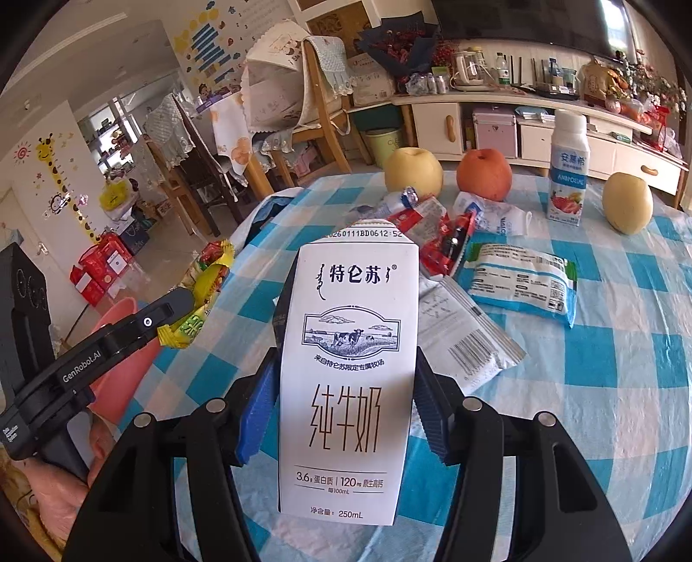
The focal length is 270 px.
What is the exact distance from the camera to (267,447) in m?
0.177

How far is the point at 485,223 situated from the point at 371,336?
0.746ft

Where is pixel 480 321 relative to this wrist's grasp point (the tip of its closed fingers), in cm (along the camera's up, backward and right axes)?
(0.9, -5.6, 10.0)

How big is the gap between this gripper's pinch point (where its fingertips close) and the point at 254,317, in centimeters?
19.0

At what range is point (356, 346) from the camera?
99 millimetres

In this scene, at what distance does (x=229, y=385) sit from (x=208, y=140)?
1.381 meters

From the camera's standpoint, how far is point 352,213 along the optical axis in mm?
329

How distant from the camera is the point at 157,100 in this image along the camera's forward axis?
2.973 metres

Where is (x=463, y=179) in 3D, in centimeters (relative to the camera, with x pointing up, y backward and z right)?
(13.7, -29.8, 14.7)

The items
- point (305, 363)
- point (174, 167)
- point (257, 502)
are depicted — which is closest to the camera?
point (305, 363)

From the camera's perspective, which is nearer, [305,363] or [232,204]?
[305,363]

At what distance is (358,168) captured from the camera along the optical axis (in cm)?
164.2

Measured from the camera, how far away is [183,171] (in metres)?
1.305

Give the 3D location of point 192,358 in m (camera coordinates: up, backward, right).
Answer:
(-0.085, -0.269, -0.184)

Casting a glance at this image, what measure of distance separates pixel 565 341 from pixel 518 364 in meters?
0.050

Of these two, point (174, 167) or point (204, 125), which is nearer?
point (204, 125)

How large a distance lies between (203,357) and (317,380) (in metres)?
0.231

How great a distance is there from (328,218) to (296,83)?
1.171 m

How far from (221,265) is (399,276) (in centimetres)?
10.5

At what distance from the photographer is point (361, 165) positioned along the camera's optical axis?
1.653m

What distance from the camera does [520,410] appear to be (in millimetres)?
142

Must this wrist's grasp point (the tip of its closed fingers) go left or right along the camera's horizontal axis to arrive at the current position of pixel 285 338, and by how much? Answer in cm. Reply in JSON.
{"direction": "left", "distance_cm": 2.6}

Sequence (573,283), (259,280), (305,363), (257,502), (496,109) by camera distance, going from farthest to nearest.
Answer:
(496,109) > (259,280) > (573,283) > (257,502) > (305,363)

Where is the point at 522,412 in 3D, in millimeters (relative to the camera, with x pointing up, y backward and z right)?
(-88, -141, 121)

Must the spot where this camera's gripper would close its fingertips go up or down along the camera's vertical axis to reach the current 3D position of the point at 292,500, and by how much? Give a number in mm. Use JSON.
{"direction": "down", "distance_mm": 49}

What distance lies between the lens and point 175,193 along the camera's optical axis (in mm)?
1637
